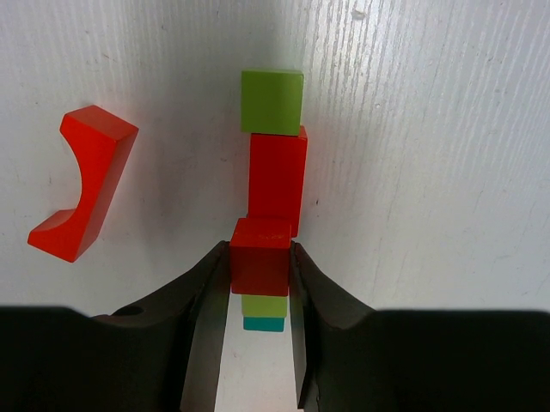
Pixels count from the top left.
Which object is closer to the gripper's fingertips in 3D space, the green bar at x=270, y=92 or the red cube at x=260, y=240?
Answer: The red cube
To place the red cube at x=260, y=240 at the teal bar at x=251, y=324, would a person move it down or up in the picture?
Answer: Down
Does sliding the green bar at x=270, y=92 across to the teal bar at x=251, y=324 bring it closer to the camera or take it farther from the camera?
Answer: Farther
